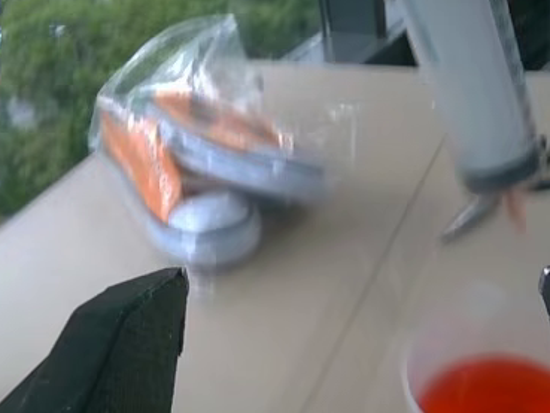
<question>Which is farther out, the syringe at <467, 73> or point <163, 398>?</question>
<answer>syringe at <467, 73></answer>
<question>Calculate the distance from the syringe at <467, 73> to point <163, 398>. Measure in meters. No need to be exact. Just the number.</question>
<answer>0.22</answer>
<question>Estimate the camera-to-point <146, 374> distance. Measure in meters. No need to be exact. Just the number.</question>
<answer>0.08</answer>
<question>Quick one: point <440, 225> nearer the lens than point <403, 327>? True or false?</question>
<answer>False</answer>
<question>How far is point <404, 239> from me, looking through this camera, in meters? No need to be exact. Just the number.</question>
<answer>0.47</answer>
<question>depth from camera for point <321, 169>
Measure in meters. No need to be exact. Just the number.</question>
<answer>0.48</answer>
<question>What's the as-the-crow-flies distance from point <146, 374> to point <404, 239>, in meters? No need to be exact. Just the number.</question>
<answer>0.40</answer>
